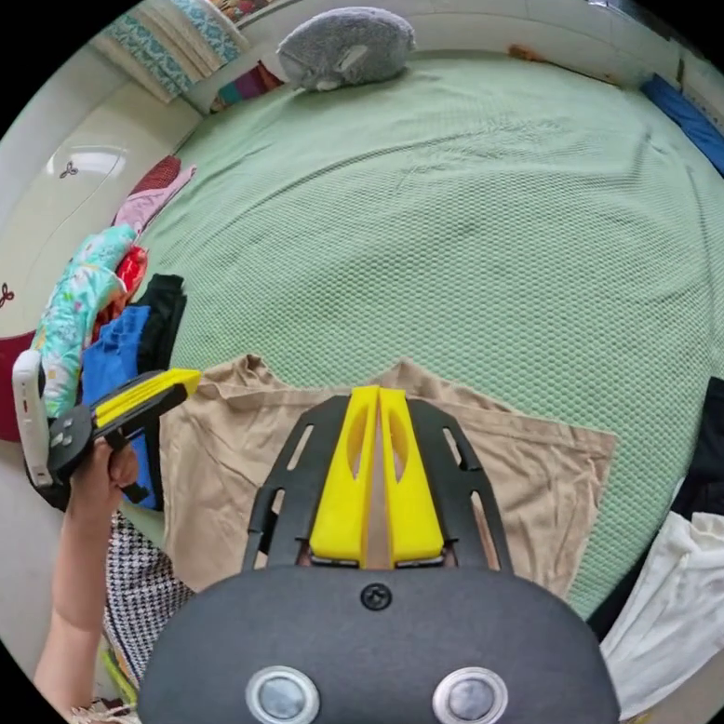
- deeper of point (x=281, y=346) and point (x=569, y=394): Point (x=281, y=346)
- point (x=549, y=583) distance from viewpoint: 13.7 cm
- shallower of point (x=569, y=478) and point (x=596, y=269): Point (x=569, y=478)
